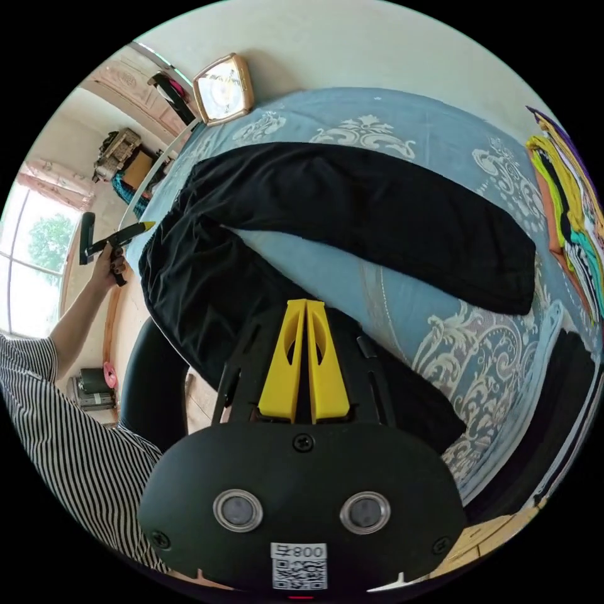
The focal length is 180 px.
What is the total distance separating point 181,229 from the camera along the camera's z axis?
0.35m

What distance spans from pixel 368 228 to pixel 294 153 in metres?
0.25

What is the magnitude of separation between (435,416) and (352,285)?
0.20m

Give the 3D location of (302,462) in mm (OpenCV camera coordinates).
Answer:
(-1, 45, 40)

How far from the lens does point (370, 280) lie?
0.707 ft

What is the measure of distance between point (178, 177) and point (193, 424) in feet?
4.59

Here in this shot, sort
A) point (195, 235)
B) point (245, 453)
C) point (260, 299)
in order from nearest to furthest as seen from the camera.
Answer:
point (245, 453) < point (260, 299) < point (195, 235)

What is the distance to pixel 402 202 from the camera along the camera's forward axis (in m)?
0.21

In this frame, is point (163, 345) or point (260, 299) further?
point (163, 345)

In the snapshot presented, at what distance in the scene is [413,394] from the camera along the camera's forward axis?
0.17 metres

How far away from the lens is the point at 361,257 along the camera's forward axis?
220 millimetres

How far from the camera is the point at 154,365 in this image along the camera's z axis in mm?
310

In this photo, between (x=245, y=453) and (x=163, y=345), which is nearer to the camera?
(x=245, y=453)

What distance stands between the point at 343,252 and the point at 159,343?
44.5 cm

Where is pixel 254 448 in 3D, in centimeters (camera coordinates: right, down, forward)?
(-1.5, 4.3, 4.2)

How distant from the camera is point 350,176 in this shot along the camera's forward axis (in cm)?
24.0

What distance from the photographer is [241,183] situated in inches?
12.78

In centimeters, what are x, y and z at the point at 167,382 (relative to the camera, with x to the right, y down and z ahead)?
(-33.2, 18.0, 32.7)

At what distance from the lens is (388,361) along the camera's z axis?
18.4 centimetres

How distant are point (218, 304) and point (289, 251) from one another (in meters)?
0.15

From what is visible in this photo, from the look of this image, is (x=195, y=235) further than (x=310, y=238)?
Yes

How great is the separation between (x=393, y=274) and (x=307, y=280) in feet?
0.38

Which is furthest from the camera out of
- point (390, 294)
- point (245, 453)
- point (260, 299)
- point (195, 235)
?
point (195, 235)
